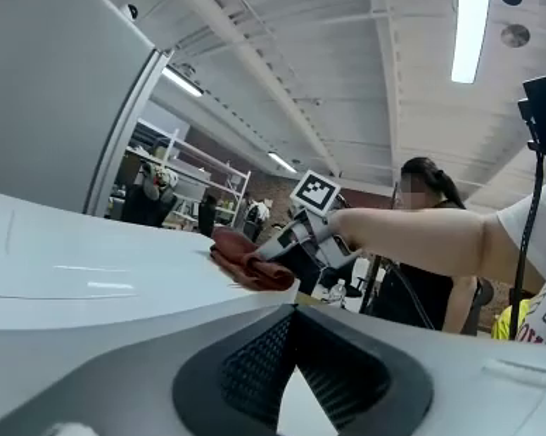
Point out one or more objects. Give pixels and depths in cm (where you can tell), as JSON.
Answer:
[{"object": "cloth", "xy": [245, 260], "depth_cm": 32.7}, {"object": "microwave", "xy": [65, 272]}]

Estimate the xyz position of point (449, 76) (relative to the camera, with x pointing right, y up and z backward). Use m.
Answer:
(1.713, 1.379, -1.417)

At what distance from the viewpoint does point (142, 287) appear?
0.590 ft

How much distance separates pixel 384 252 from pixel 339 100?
2872 millimetres

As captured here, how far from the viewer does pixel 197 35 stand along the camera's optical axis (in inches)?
78.27

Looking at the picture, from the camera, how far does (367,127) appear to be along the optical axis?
9.647ft

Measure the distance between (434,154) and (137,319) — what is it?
4041mm

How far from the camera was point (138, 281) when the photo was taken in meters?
0.188

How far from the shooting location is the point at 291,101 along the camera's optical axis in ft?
9.397

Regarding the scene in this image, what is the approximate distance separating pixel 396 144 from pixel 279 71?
1929mm

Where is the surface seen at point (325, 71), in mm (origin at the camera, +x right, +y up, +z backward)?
(594, 1717, -2103)

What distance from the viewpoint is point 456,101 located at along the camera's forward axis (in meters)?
1.668

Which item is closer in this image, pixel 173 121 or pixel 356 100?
pixel 356 100

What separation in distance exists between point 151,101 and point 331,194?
4.409 metres

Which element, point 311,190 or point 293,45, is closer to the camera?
point 311,190

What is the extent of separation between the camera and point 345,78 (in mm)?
2096

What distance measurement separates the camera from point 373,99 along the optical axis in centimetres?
226.9

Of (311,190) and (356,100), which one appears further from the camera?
(356,100)
